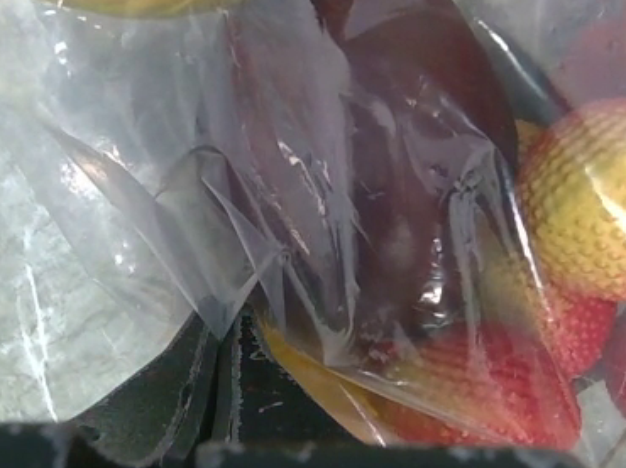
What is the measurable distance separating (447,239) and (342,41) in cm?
5.5

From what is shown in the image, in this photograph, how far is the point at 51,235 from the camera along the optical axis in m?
0.194

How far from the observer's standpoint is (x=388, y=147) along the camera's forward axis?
0.164 metres

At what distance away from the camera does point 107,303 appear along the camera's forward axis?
0.683 ft

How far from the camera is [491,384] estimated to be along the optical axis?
0.554ft

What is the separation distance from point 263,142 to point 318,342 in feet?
0.168

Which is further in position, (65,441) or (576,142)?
(576,142)

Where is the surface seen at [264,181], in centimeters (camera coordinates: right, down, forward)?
(-1.2, -1.3, 16.5)

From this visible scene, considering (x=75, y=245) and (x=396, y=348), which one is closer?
(x=396, y=348)

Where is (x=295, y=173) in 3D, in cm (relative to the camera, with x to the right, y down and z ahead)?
(-0.5, -1.5, 16.5)

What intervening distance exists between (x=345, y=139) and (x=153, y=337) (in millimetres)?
100

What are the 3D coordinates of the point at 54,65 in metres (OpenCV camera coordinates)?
(-0.068, -0.045, 0.170)

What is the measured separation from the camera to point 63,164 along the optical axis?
0.183 m

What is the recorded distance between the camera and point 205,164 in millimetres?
168

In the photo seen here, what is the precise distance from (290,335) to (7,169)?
94 millimetres

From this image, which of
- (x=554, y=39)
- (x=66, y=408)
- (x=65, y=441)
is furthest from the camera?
(x=66, y=408)

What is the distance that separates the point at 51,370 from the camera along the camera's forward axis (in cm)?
21.6

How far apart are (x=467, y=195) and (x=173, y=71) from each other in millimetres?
80

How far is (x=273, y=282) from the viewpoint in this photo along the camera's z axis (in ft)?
0.526

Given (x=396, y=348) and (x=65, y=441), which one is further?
(x=396, y=348)

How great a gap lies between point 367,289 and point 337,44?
6.1 centimetres

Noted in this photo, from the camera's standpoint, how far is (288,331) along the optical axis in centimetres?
16.0

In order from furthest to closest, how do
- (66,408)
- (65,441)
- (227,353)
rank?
(66,408), (227,353), (65,441)
